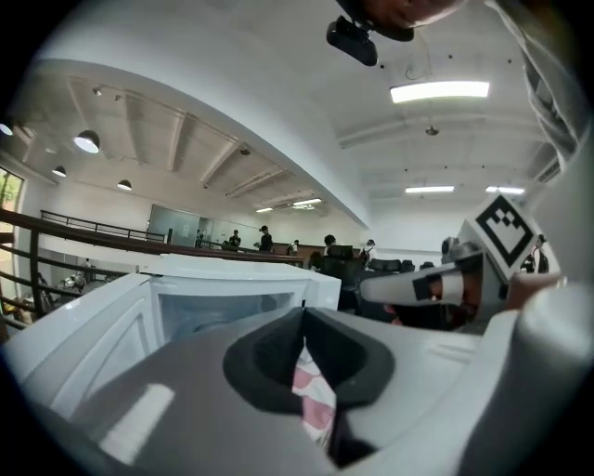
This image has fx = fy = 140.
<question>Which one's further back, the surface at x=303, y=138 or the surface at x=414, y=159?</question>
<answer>The surface at x=414, y=159</answer>
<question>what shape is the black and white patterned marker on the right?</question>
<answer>a square, tilted on its corner</answer>
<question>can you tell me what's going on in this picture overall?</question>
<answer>it's a fisheye view from a gripper inside a big, bright room with white walls and ceiling lights. the dark fingers are by something pink and white, and there's an open white boxy appliance just beyond. a few people are in the background, near a railing and some dark chairs.</answer>
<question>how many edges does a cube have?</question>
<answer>twelve</answer>
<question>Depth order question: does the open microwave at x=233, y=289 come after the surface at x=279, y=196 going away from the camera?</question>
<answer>Nope</answer>
